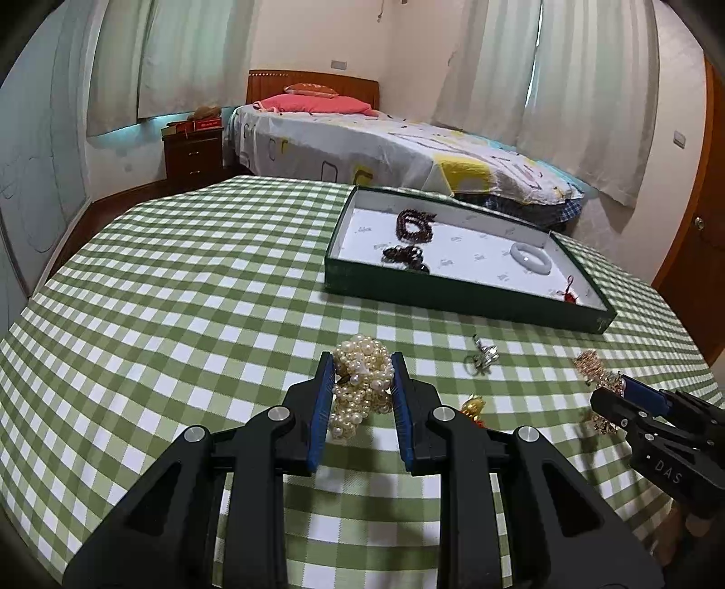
**Question:** Tell me if the spot at 296,168 is nearer to the camera than 0.7 meters. Format: JSON
**Answer:** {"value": false}

**Question:** Figure out whether the spot at 492,205 or the spot at 336,175 is nearer the camera. Format: JSON
**Answer:** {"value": "spot at 492,205"}

**Question:** Which is closer to the camera if you compare the spot at 483,141 and the spot at 305,161? Format: JSON
**Answer:** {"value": "spot at 305,161"}

**Question:** Which of the spot at 482,273 or the spot at 352,75 is the shorter distance from the camera? Format: JSON
**Answer:** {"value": "spot at 482,273"}

**Question:** The spot at 336,175 and the spot at 482,273: distance, in metres? Round it. Format: JSON
**Answer:** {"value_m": 0.66}

**Question:** Distance between the spot at 305,161 and the spot at 352,75 please
In metres, please. Round it. Format: JSON
**Answer:** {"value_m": 2.07}

